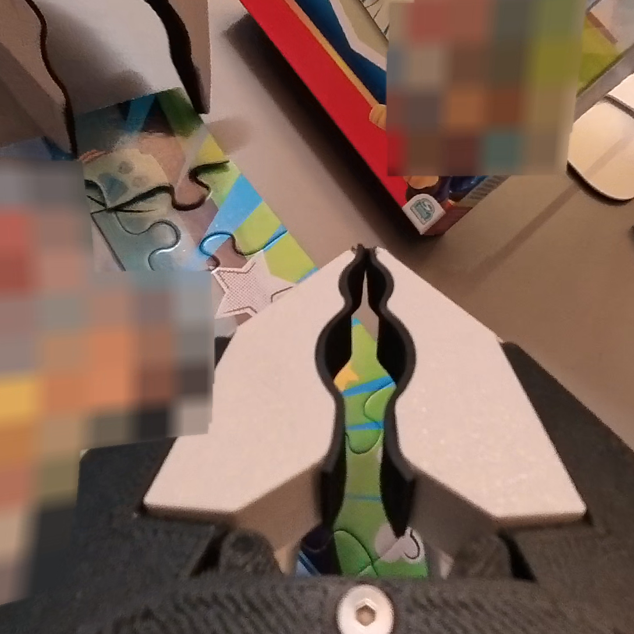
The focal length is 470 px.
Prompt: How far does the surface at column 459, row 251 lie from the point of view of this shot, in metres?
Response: 0.242 m

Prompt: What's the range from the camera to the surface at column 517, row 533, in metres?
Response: 0.061 m

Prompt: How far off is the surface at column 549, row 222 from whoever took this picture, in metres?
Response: 0.266 m

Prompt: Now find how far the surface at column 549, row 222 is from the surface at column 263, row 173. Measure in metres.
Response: 0.170 m

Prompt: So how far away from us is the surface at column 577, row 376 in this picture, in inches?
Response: 9.0 in

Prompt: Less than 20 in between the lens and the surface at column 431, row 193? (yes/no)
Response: Yes

